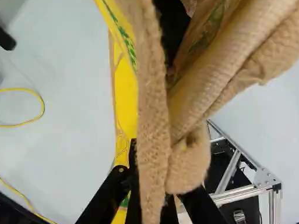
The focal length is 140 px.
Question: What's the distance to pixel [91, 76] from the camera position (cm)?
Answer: 79.9 cm

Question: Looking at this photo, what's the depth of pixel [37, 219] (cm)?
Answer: 113.8 cm

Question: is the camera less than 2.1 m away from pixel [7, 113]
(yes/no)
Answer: Yes

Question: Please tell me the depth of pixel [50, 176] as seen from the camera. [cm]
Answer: 103.1 cm

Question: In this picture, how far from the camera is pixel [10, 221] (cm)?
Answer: 102.9 cm

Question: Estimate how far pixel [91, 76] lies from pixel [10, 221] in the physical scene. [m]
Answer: 1.304 m

